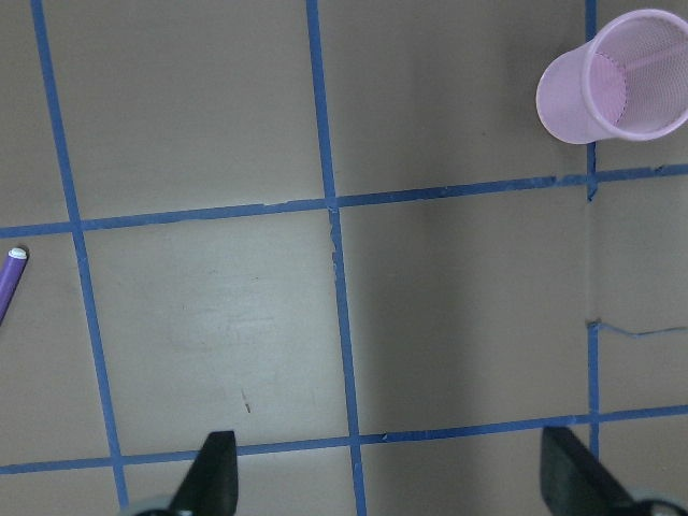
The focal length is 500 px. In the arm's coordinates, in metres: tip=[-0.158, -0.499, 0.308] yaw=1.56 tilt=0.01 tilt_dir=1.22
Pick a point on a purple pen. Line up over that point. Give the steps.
Purple pen: at (15, 262)
Spot straight below the gripper: (357, 280)
Error right in the image ≈ -0.319 m
Error up in the image ≈ 0.028 m
Image right, in the arm's axes = (cos(yaw), sin(yaw)) = (cos(1.56), sin(1.56)) = (0.011, 1.000)
Image up, in the arm's axes = (-sin(yaw), cos(yaw)) = (-1.000, 0.011)
Move = error right * image right + error up * image up = -0.319 * (0.011, 1.000) + 0.028 * (-1.000, 0.011) = (-0.032, -0.319) m
Goal = tip + move = (-0.158, -0.499) + (-0.032, -0.319) = (-0.190, -0.818) m
Length of the move = sqrt((-0.032)^2 + (-0.319)^2) = 0.321 m
Lined up before the move (within 0.02 m)? 0.321 >= 0.02, so no
